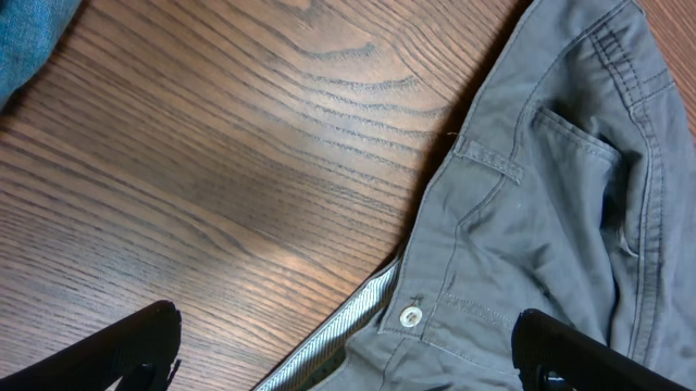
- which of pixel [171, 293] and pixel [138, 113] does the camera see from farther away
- pixel [171, 293]
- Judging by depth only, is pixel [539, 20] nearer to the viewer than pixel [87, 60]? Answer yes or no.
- no
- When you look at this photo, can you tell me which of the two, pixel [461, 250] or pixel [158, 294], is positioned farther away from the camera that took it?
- pixel [461, 250]
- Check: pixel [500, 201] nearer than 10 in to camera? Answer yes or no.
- yes
